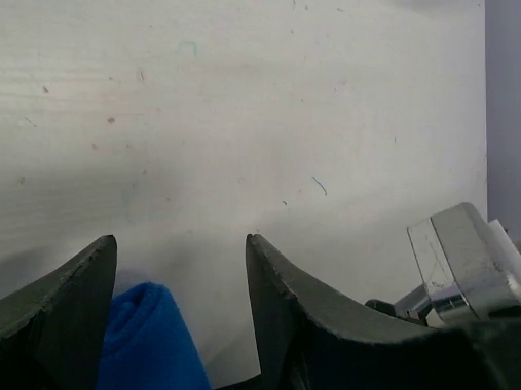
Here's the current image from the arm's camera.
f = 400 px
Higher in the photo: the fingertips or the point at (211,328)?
the fingertips

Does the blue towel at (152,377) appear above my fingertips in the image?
no

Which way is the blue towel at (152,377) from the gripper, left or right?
left

